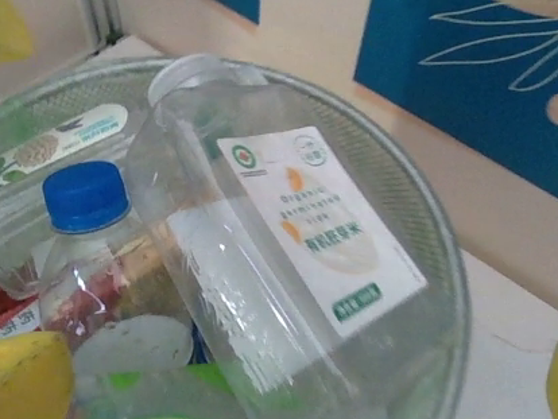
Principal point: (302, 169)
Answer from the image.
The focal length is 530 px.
Prompt: xyz of the plastic bottles relative to the camera, in centimetres, axes x right, y down, z forward.
Response: (-0.9, 3.0, 19.4)

